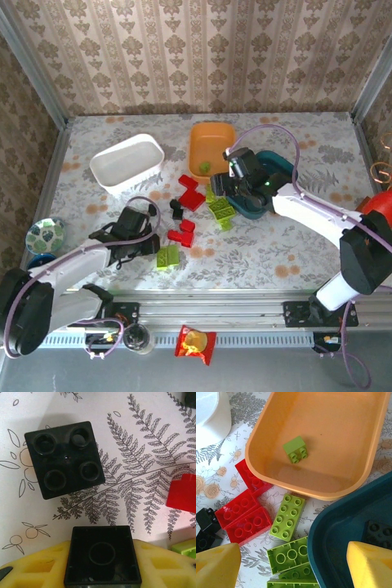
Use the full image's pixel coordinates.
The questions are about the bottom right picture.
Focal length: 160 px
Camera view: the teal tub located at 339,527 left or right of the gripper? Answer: right
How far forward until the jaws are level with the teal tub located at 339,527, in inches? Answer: 4.3 in
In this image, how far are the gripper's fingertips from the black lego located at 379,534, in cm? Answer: 14.7 cm
